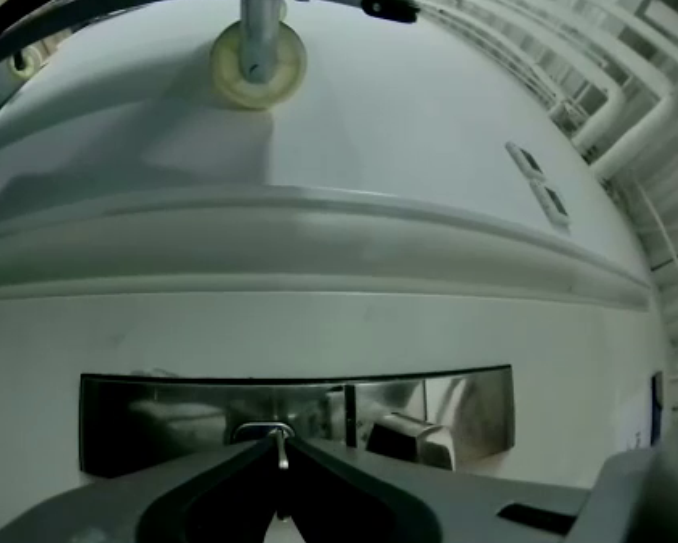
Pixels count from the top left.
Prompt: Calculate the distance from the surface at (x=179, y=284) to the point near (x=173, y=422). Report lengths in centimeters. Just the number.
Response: 9.4

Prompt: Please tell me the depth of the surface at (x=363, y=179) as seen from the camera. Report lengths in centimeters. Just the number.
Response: 26.9

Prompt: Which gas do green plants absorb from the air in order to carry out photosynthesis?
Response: Green plants absorb carbon dioxide in order to carry out photosynthesis.

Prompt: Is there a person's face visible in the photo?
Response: No, there is no person's face visible in the photo.

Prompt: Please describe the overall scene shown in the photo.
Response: The photo shows a wide-angle, distorted view of a white surface with a long reflective metal plate mounted on it. Dark gripper fingers extend from the bottom edge, and a metal tube with a round, pale yellow base is visible near the top. Pale pipe-like forms appear in the upper right corner.

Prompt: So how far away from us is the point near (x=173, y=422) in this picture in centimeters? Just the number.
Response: 9.5

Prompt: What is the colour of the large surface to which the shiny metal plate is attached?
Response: The metal plate is attached to a large white surface.

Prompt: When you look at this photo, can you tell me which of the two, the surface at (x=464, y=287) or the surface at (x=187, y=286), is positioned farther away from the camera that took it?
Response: surface at (x=464, y=287)

